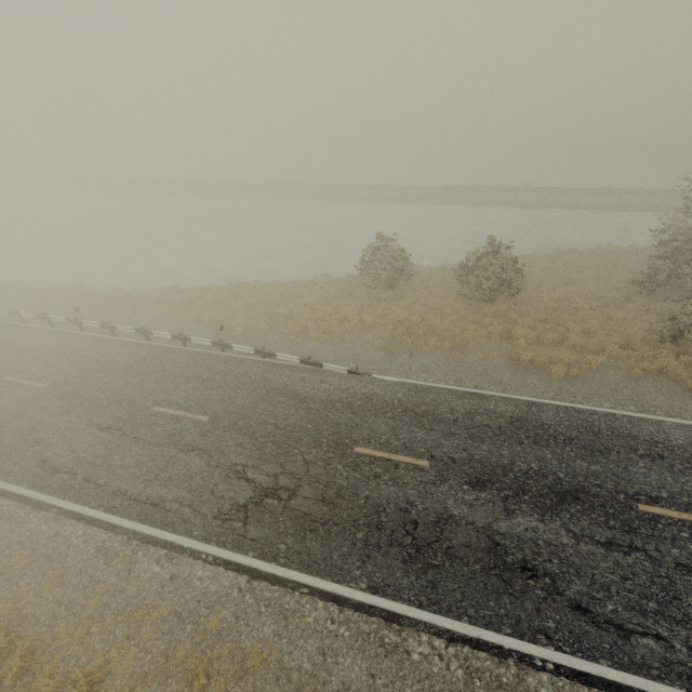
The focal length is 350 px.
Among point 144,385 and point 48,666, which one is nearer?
point 48,666

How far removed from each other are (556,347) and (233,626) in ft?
49.0

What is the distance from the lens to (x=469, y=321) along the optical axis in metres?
16.8

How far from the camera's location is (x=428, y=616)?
718 centimetres

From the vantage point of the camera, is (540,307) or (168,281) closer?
(540,307)

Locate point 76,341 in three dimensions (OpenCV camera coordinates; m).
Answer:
(-12.78, -0.23, 16.39)

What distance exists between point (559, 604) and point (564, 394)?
7.24 m

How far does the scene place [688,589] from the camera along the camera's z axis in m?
7.28

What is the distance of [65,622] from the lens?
7516 millimetres

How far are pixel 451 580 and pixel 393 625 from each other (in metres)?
1.57

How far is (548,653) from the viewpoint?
6629 mm

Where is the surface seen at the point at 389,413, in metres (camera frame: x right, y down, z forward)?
(1.48, 2.28, 11.70)

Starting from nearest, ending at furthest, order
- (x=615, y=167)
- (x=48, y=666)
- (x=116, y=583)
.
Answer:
(x=48, y=666)
(x=116, y=583)
(x=615, y=167)

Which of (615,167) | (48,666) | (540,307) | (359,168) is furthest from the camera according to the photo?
(359,168)

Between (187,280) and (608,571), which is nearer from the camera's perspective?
(608,571)

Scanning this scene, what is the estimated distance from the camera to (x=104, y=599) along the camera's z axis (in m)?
7.84

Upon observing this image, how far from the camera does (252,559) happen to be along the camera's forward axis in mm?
8227

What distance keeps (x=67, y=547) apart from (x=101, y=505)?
3.57 ft

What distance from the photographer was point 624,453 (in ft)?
32.9
